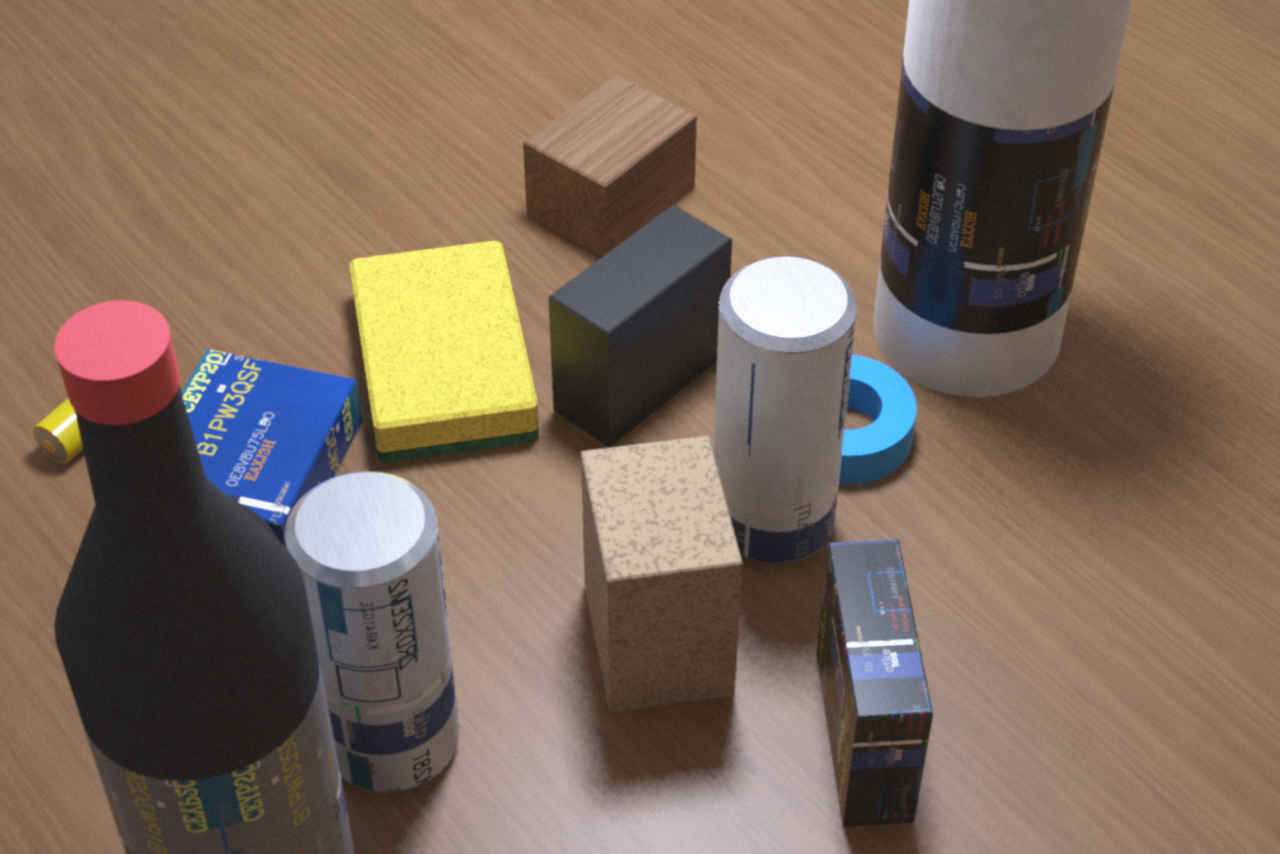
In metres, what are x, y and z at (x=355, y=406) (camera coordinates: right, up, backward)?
(-0.126, 0.009, -0.934)

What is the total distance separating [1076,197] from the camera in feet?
2.92

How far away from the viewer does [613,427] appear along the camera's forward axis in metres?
0.93

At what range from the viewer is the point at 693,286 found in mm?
921

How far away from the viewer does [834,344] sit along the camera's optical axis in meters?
0.80

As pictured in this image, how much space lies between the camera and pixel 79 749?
827 millimetres

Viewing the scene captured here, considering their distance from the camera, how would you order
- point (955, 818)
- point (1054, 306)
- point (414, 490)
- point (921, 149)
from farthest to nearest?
point (1054, 306) > point (921, 149) > point (955, 818) > point (414, 490)

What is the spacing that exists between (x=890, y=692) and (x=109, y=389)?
1.076 feet

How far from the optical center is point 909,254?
3.021ft

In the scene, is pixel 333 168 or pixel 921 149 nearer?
pixel 921 149

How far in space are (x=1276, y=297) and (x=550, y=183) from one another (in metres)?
0.35

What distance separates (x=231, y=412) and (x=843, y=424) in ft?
0.88

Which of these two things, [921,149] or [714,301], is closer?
[921,149]

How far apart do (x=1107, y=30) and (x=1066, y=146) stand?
0.178 ft

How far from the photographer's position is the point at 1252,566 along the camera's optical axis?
2.925 ft

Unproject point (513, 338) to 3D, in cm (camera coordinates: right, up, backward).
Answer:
(-5.7, 4.0, -94.9)

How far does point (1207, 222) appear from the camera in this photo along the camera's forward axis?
1.04 meters
